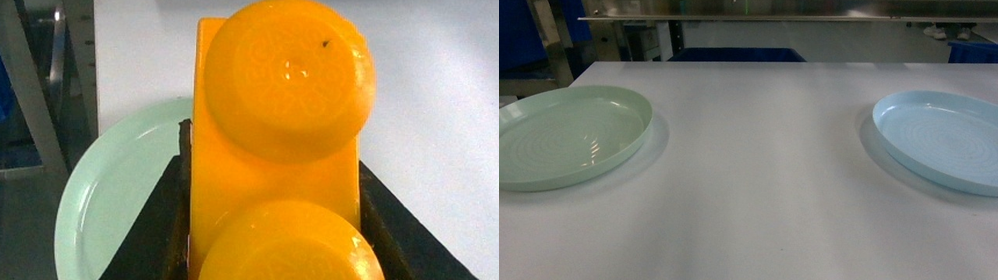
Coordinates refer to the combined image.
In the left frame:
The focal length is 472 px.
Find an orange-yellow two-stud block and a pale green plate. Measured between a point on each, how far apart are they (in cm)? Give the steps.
Orange-yellow two-stud block: pixel (284, 130), depth ~ 6.8 cm
Pale green plate: pixel (116, 211), depth ~ 30.7 cm
Gap across the image ~ 11.5 cm
Depth gap = 30.7 - 6.8 = 23.9 cm
Total distance = sqrt(gap across the image**2 + depth gap**2) = sqrt(11.5**2 + 23.9**2) = 26.5 cm
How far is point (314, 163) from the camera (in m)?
0.08
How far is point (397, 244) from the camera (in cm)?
7.1
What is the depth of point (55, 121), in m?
0.76
